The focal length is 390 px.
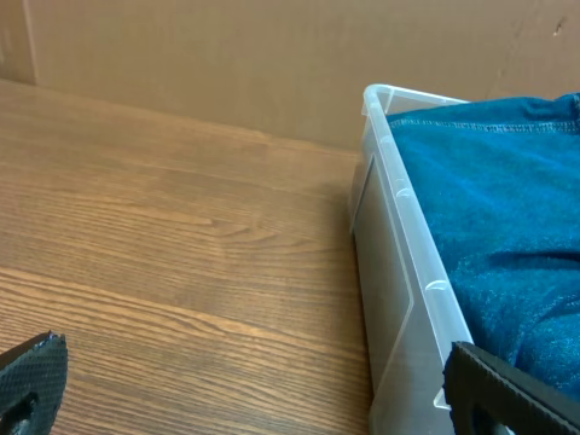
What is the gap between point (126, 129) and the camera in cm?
53.2

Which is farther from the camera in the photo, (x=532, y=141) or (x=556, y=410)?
(x=532, y=141)

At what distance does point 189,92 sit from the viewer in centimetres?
59.6

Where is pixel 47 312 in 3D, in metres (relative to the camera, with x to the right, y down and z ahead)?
(-0.178, 0.070, 0.271)

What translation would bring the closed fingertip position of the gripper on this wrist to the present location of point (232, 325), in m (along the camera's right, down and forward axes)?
(-0.034, 0.049, 0.203)

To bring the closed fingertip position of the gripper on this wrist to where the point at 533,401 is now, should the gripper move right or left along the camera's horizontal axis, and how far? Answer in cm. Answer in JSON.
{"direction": "right", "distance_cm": 5.1}

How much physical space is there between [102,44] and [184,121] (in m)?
0.167

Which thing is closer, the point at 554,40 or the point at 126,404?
the point at 126,404

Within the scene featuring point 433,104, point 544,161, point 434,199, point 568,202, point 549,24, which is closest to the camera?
point 434,199

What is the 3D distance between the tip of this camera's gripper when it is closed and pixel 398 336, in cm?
14.2

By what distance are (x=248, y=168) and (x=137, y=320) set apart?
27.3 cm

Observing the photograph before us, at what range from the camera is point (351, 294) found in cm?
35.4

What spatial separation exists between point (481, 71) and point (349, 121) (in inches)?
7.29

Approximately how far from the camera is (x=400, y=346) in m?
0.208

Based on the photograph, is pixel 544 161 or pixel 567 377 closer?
pixel 567 377

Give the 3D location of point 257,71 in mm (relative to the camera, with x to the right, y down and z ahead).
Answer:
(-48, -213, 573)

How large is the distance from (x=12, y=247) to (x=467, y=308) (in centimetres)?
34.4

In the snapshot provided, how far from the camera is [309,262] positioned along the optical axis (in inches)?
14.89

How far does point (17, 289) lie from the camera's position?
0.281 metres

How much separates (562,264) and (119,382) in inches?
10.60

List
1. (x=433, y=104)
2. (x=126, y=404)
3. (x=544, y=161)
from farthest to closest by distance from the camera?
(x=433, y=104), (x=544, y=161), (x=126, y=404)

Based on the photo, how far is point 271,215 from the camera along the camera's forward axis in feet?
1.415

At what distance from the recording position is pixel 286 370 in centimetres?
27.6

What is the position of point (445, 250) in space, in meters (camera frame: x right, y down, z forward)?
(0.091, 0.020, 0.240)

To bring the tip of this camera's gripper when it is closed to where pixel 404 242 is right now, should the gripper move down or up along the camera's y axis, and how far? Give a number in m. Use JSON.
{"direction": "up", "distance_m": 0.021}

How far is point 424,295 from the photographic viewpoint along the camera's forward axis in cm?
17.0

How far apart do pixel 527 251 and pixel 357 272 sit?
0.169 m
